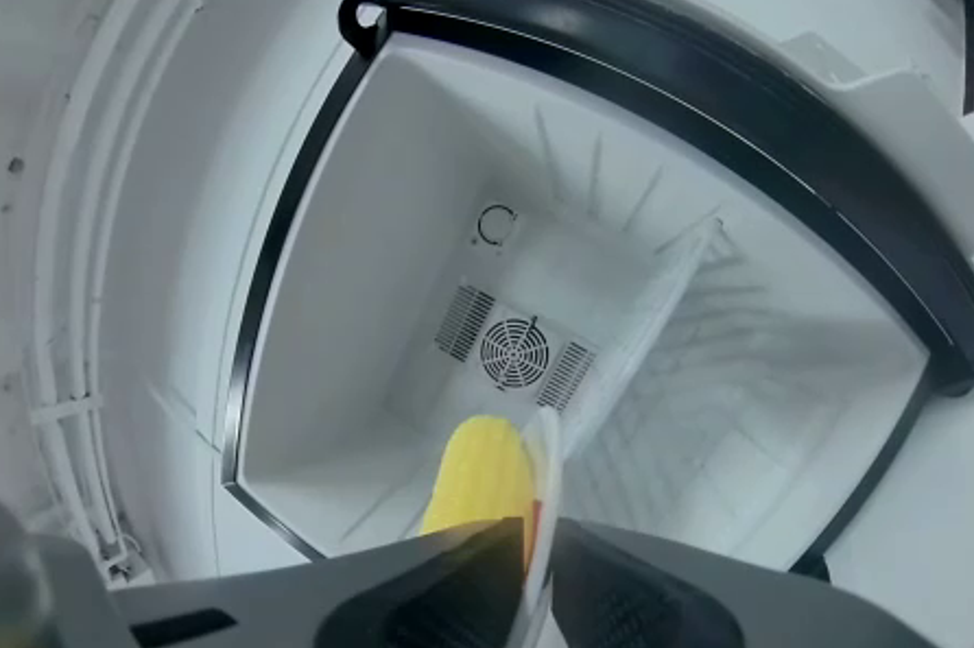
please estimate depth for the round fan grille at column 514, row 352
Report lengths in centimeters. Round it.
39
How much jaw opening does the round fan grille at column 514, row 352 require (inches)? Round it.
3
